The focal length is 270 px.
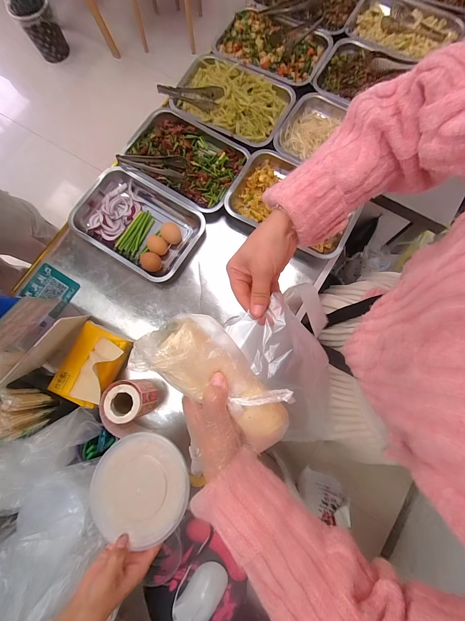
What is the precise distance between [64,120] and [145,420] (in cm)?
178.7

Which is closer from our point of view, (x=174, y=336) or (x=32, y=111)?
(x=174, y=336)

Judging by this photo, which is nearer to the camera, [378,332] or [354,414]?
[378,332]

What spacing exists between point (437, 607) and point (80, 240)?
0.82 metres

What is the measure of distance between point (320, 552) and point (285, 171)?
73.7 cm

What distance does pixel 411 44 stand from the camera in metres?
0.77

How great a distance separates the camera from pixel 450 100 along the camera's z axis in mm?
250

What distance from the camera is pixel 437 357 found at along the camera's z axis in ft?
0.72

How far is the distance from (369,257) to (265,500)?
84.3 cm

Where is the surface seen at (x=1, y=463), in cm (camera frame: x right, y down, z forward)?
(-40.5, 26.8, 47.3)

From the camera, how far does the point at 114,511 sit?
0.40m

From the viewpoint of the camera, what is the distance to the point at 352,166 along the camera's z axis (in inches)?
12.20

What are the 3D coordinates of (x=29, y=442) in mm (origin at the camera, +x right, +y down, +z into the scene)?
(-340, 221, 452)

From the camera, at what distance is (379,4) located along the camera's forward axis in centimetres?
81.1

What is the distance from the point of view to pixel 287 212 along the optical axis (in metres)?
0.31

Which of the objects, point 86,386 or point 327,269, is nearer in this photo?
point 86,386

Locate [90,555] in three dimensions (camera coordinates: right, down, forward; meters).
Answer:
(-0.209, 0.359, 0.396)

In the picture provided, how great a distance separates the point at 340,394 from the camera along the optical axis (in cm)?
52.1

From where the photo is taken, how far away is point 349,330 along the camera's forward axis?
53.9 cm

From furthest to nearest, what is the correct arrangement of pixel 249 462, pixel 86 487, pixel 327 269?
pixel 327 269, pixel 86 487, pixel 249 462

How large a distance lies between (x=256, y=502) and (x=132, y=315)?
49.0cm

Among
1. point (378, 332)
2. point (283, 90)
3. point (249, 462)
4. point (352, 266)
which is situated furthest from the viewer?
point (352, 266)

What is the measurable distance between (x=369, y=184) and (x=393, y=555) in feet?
4.40
